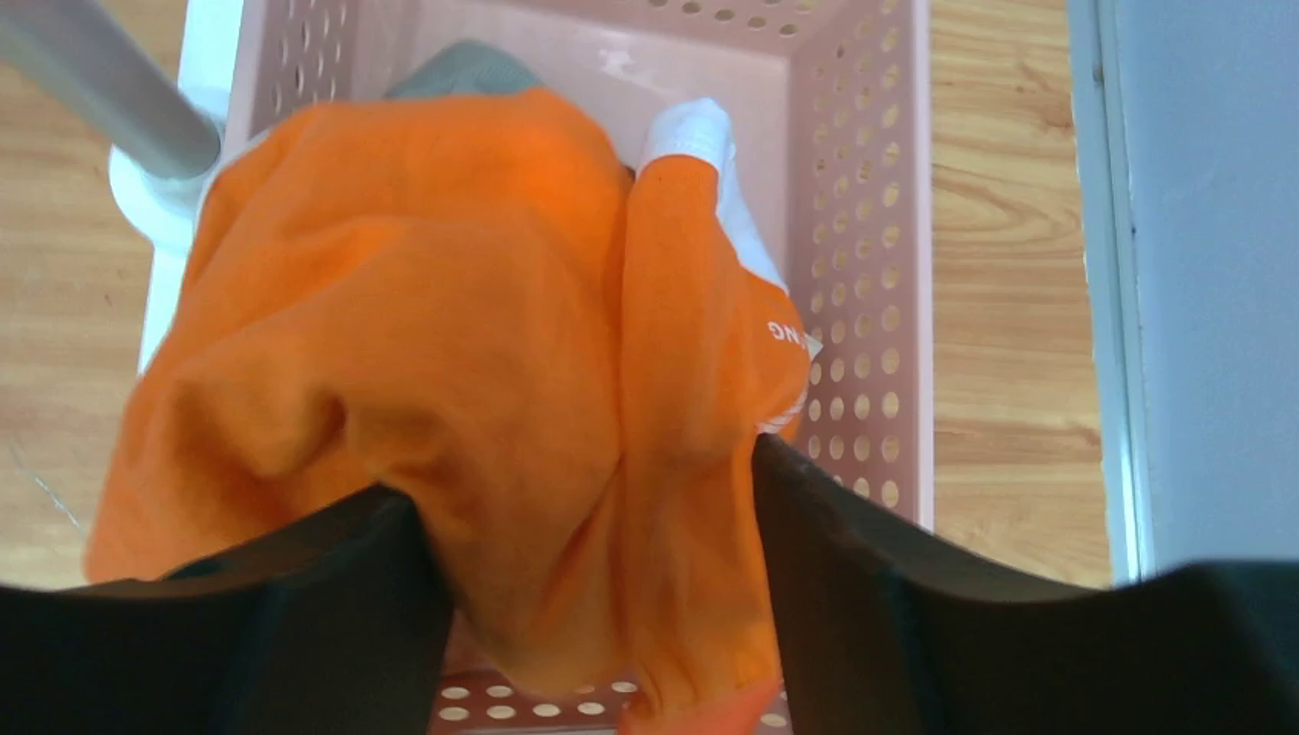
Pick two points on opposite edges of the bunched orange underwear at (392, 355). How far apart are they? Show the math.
Physical size ≈ 11.8 cm
Edges: (181, 295), (751, 459)
Apparent size = √((751 - 181)² + (459 - 295)²) = 593 px
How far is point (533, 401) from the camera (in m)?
0.115
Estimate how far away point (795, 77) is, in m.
0.299
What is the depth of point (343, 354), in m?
0.108
